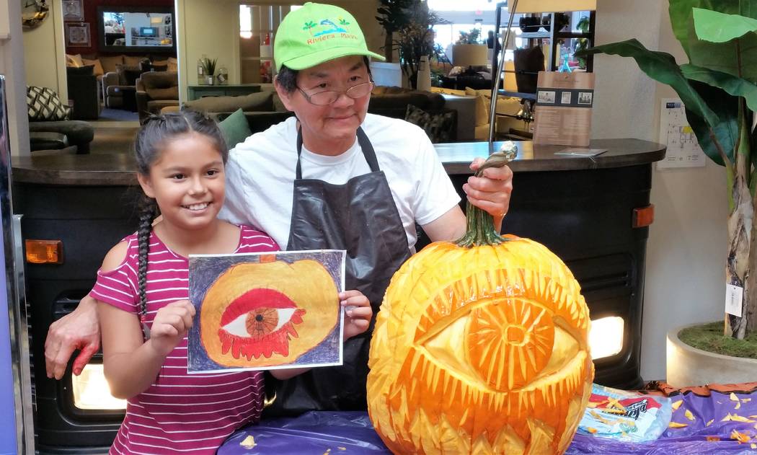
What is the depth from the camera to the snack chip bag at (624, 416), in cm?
159.5
